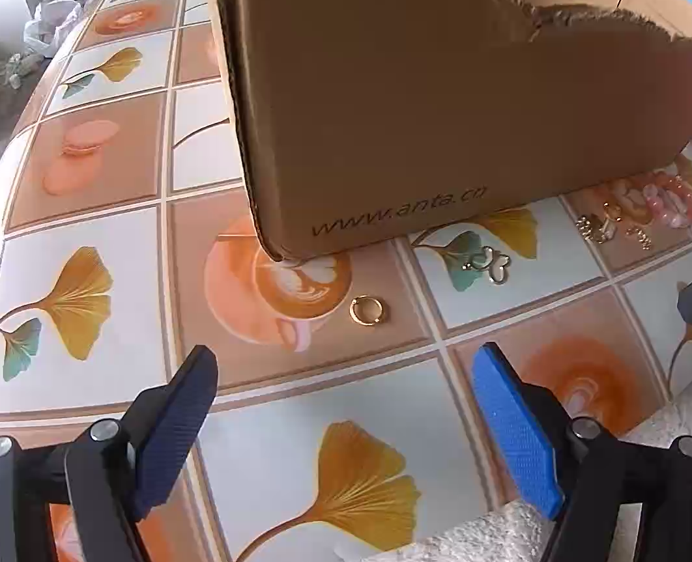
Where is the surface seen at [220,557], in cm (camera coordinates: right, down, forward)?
(-4.2, 9.6, 10.8)

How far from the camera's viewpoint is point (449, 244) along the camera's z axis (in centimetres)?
17.3

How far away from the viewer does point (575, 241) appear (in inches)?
7.05

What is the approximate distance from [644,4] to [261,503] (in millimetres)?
379

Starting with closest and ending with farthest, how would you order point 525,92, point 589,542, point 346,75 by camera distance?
point 589,542 → point 346,75 → point 525,92

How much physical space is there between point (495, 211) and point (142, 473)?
0.178 m

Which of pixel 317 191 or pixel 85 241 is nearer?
pixel 317 191

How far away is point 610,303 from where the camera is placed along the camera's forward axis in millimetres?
163

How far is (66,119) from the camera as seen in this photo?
0.651 ft

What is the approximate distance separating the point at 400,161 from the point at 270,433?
103 mm

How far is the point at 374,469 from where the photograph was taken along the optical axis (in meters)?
0.127

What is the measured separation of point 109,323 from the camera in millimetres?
143

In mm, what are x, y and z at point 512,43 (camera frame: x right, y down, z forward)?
(47, -65, 90)

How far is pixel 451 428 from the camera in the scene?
13.5cm

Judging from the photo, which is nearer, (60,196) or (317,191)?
(317,191)

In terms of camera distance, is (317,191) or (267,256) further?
(267,256)

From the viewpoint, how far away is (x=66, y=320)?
0.140 metres

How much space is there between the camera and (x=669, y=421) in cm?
13.4

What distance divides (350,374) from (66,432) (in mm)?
115

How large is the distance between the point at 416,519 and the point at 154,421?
0.094 m

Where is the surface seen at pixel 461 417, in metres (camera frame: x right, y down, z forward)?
(0.042, 0.051, 0.137)

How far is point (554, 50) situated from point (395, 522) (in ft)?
0.532

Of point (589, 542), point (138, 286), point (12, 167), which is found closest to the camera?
point (589, 542)
